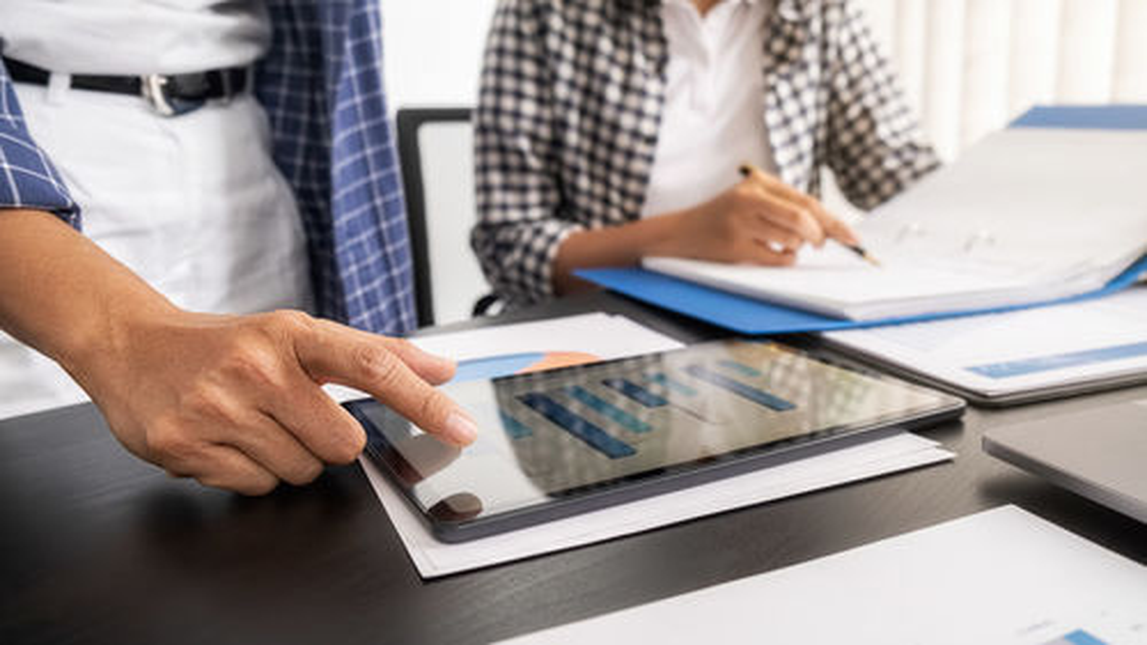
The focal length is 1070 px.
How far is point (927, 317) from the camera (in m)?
0.629
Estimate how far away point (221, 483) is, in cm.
41.6
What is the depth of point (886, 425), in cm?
44.8
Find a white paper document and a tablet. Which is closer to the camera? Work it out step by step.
White paper document: at (650, 508), depth: about 39.8 cm
Tablet: at (631, 432), depth: about 44.4 cm
Comparison: 39.8 < 44.4
Closer: white paper document
